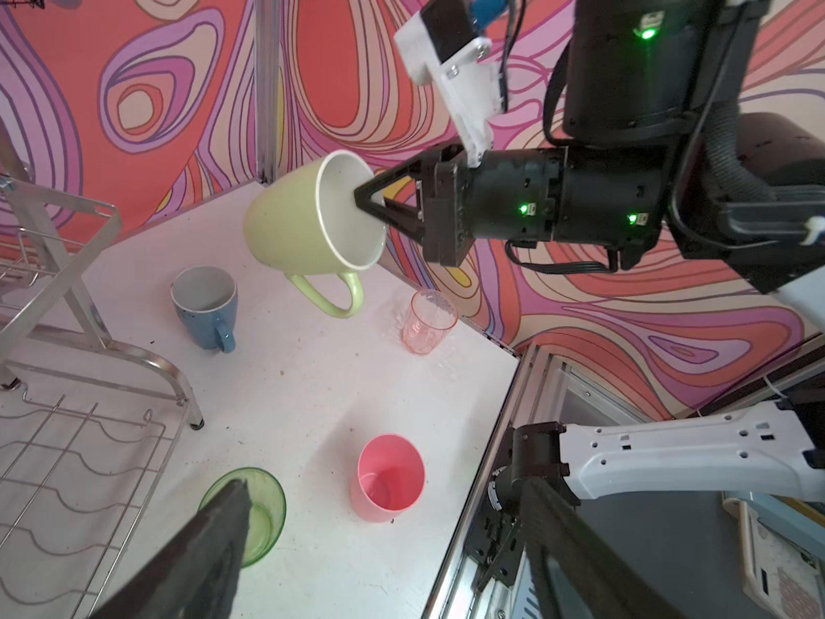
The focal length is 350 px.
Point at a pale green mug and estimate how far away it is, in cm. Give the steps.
Location: (287, 220)
Edge pixels: (274, 182), (376, 261)
Apparent size = √((376 − 274)² + (261 − 182)²) = 129 px
Actual size ≈ 9.7 cm
Distance = focal length × actual size / apparent size = 350 × 9.7 / 129 = 26.3 cm
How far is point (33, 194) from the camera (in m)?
0.221
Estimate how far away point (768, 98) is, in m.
0.384
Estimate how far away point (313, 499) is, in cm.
44.4
